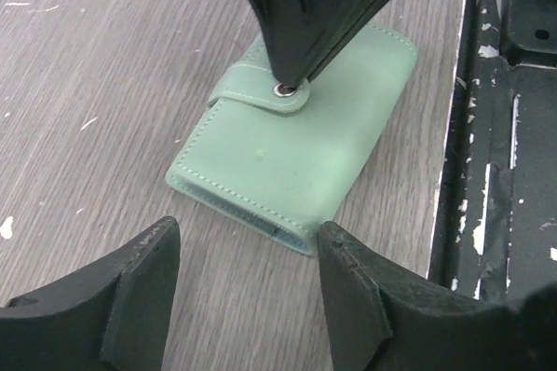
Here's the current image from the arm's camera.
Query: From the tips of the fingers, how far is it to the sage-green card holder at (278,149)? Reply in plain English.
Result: The gap is 1.4 inches.
